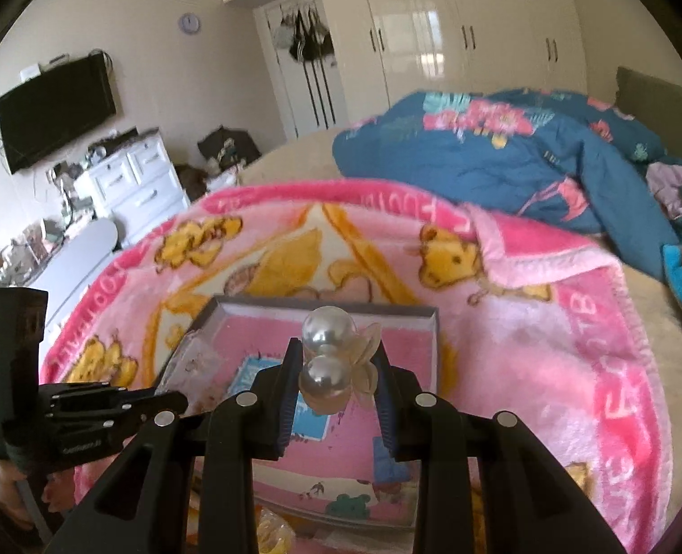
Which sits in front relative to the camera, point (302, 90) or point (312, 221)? point (312, 221)
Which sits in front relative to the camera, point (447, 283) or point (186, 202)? point (447, 283)
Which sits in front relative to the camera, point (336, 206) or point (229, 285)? point (229, 285)
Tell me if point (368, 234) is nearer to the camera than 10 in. no
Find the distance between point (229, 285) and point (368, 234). ~9.9 in
